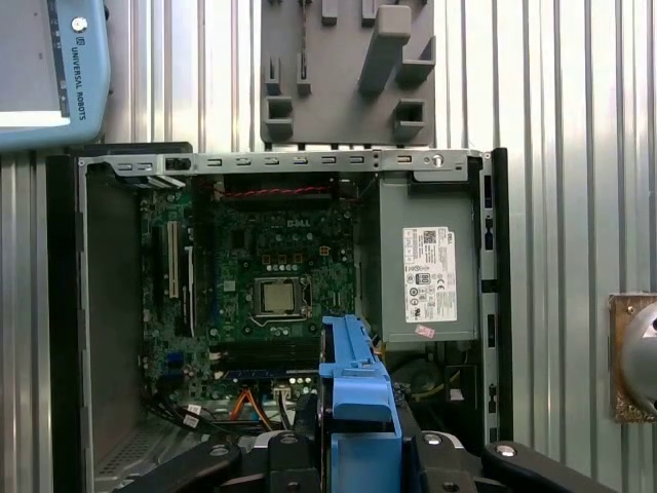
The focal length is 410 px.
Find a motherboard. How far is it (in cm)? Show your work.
Location: (244, 271)
Edges: (143, 291), (355, 286)
Apparent span = sqrt((355 - 143)**2 + (291 - 286)**2) = 212 px
Real span ~ 24.4 cm
Distance from the camera = focal length * real span / apparent span = 410 * 24.4 / 212 = 47.2 cm
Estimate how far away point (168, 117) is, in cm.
48.0
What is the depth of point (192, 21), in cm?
48.2
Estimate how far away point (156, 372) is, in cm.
46.0
